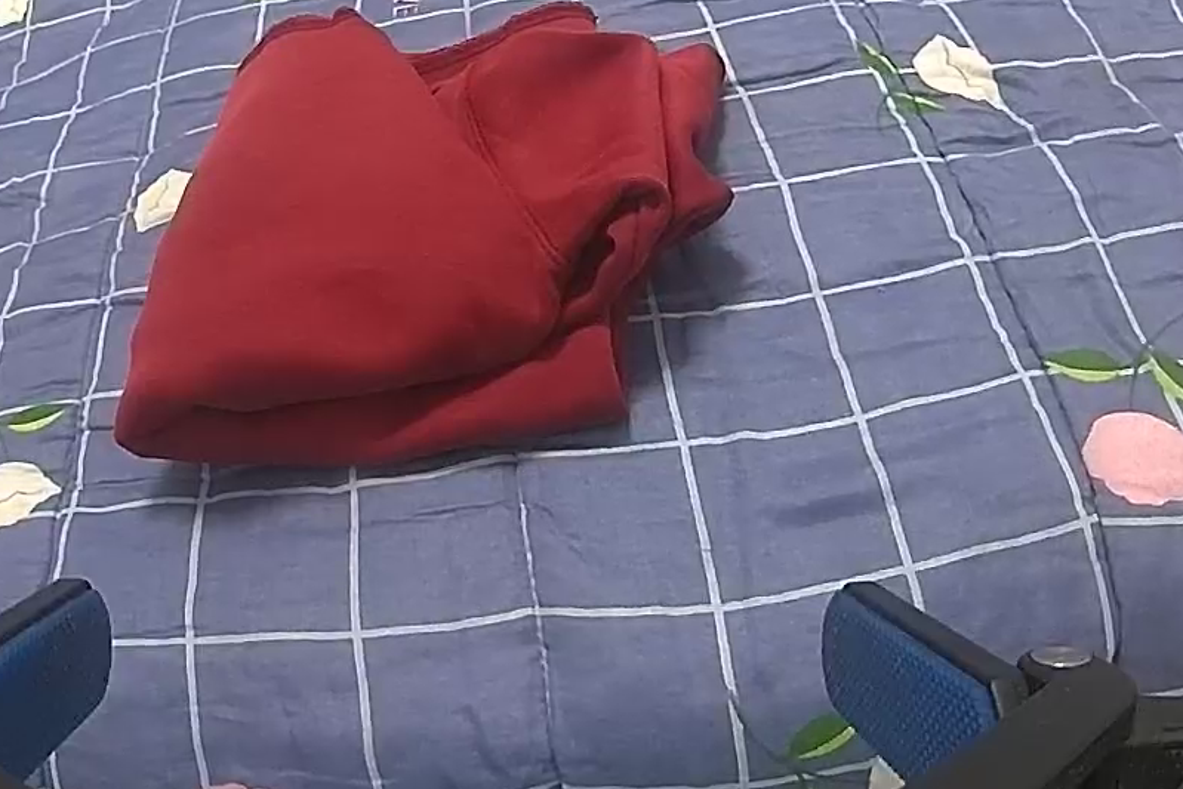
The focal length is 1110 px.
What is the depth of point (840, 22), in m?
0.549
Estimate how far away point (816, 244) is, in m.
0.458
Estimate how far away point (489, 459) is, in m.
0.433
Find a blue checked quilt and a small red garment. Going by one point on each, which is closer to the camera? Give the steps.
Blue checked quilt: at (1131, 298), depth ≈ 39.3 cm
Small red garment: at (407, 250), depth ≈ 43.5 cm
Depths: 39.3 < 43.5
Closer: blue checked quilt
